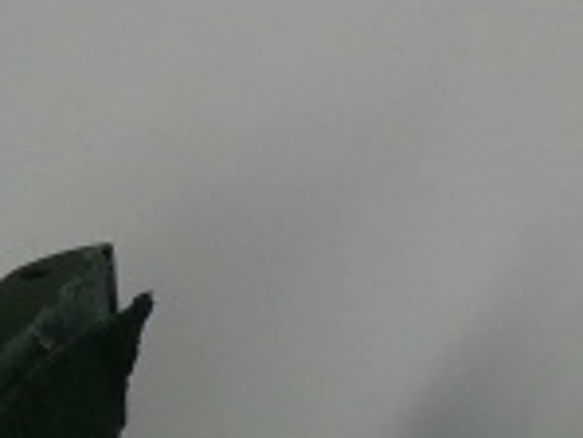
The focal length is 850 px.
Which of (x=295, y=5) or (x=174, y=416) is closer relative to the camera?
(x=174, y=416)

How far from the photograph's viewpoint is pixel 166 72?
0.22 meters

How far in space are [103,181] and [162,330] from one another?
0.04 m

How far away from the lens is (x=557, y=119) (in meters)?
0.21

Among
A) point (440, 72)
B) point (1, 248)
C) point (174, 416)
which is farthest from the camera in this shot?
point (440, 72)

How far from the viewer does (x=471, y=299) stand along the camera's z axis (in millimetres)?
185

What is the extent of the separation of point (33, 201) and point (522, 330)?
11.3cm

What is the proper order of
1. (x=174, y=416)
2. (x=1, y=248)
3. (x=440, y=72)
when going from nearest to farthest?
(x=174, y=416) → (x=1, y=248) → (x=440, y=72)

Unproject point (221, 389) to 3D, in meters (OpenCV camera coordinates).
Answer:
(-0.014, 0.035, 0.173)

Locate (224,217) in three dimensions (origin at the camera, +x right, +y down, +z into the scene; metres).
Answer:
(-0.015, 0.000, 0.196)

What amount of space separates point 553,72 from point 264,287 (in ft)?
0.32

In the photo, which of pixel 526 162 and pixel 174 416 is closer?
pixel 174 416

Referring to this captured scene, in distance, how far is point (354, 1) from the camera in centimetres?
23.3

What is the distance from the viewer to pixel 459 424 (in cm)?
16.9

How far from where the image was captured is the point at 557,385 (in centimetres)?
17.4

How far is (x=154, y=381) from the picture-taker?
17.5 centimetres

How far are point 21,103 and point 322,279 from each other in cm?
8.7

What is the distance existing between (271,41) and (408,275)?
7.6 centimetres

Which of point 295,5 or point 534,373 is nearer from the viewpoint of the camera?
point 534,373

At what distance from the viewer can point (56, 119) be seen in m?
0.21

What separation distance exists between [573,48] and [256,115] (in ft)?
0.29

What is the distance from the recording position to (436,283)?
0.612 feet

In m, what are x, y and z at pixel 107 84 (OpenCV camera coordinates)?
(-0.045, -0.033, 0.217)
